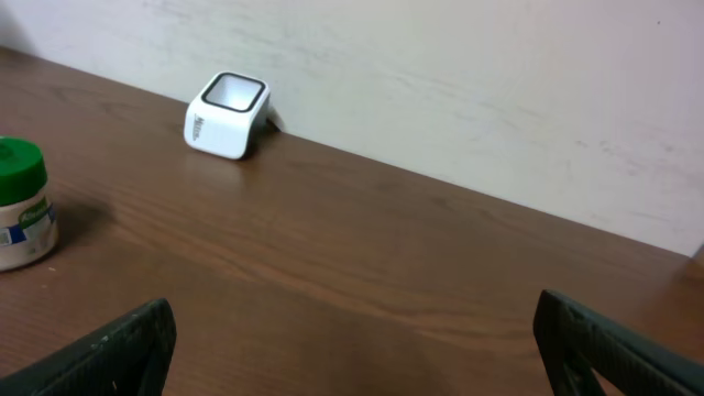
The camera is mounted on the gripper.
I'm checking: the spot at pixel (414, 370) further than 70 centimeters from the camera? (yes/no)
no

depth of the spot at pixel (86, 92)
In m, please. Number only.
0.562

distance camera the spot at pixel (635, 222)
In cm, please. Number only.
59.6

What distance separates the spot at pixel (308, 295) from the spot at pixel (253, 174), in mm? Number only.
217

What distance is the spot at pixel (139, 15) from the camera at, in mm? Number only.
576

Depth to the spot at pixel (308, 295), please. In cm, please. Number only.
32.4

